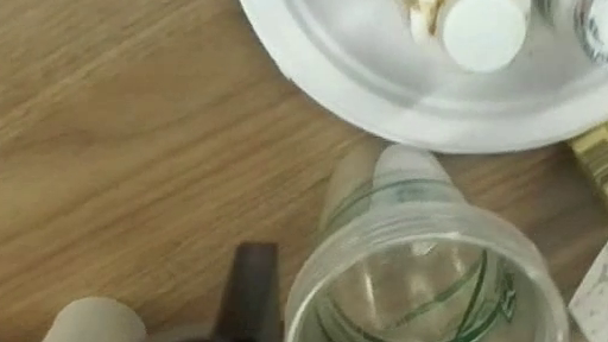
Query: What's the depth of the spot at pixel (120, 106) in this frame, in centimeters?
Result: 38.4 centimeters
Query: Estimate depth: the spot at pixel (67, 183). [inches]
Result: 15.7 inches
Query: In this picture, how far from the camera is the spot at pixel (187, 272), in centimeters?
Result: 42.2 centimeters
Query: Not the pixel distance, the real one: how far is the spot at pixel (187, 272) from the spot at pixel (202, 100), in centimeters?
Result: 9.0 centimeters
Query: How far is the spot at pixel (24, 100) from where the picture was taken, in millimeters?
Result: 382 millimeters
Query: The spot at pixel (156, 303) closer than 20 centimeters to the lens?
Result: no
